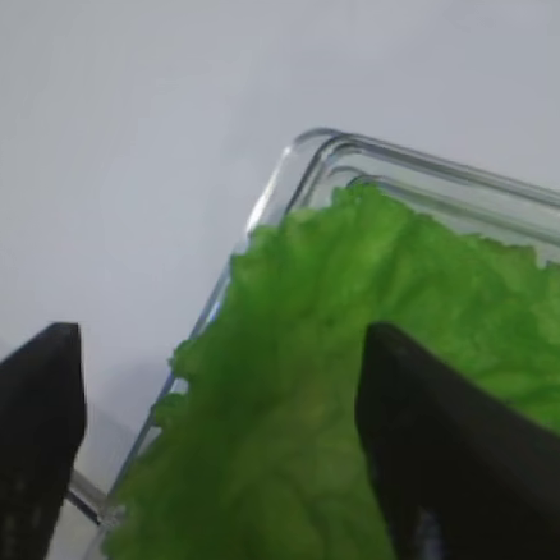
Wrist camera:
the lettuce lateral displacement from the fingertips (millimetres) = right 7
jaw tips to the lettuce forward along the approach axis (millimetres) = 6
